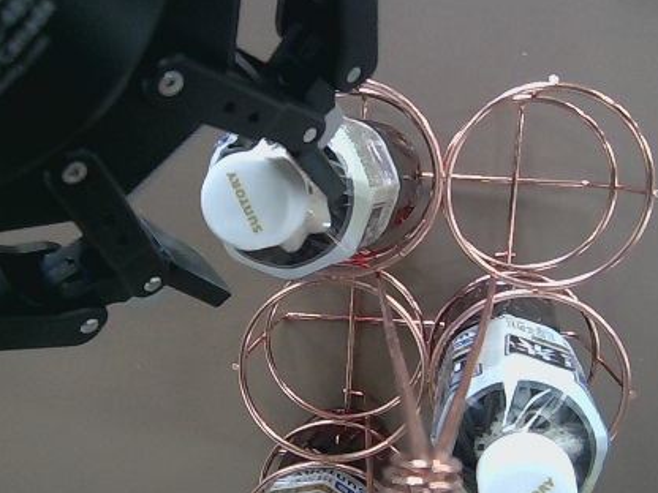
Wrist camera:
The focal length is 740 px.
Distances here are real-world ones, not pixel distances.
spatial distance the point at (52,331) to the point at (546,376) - 17.2 cm
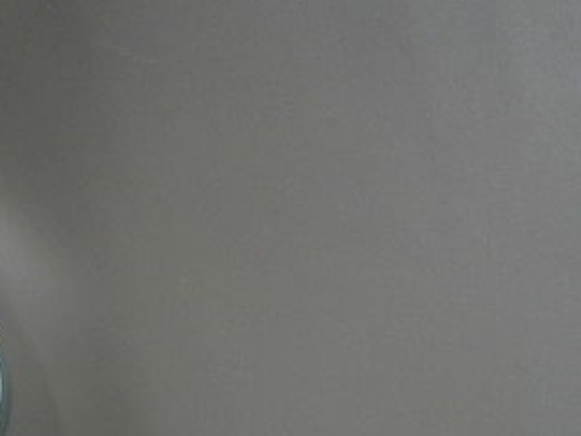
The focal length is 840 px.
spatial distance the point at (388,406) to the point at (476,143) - 11.0 cm
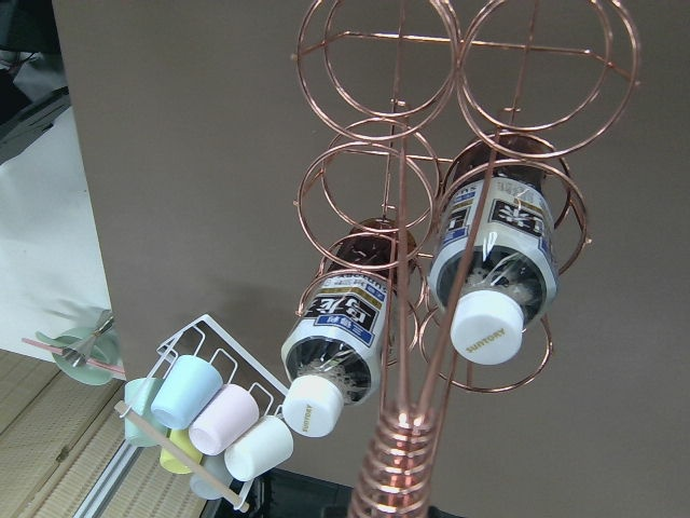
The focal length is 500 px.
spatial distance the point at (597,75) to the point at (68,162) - 73.3 cm
